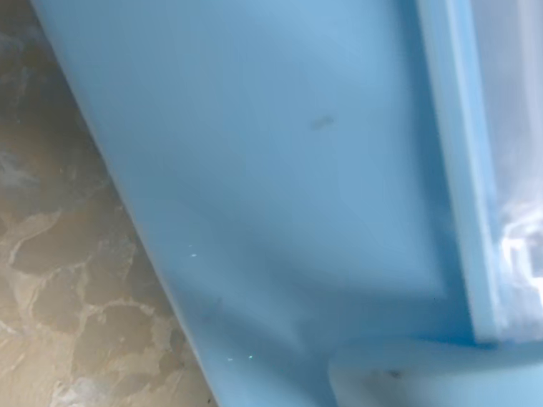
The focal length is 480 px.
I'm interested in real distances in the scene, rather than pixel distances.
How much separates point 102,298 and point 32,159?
0.045 metres

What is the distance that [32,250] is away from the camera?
0.476 feet

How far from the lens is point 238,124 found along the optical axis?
8.4cm

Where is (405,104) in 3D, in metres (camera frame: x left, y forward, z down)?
(-0.022, 0.076, -0.015)

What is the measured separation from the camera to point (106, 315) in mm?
160

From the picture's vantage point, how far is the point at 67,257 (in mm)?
152

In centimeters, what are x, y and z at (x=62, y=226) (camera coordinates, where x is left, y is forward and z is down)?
(6.3, 15.2, 0.7)

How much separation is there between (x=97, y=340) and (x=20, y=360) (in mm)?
23

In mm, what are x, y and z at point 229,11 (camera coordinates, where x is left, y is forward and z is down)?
(6, 78, -27)

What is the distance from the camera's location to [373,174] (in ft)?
0.271

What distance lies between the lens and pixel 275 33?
0.254ft

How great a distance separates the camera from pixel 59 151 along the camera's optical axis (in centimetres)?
15.2

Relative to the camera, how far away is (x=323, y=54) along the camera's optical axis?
77 millimetres

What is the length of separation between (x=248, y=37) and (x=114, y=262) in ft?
0.348

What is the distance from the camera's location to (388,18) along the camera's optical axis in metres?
0.073
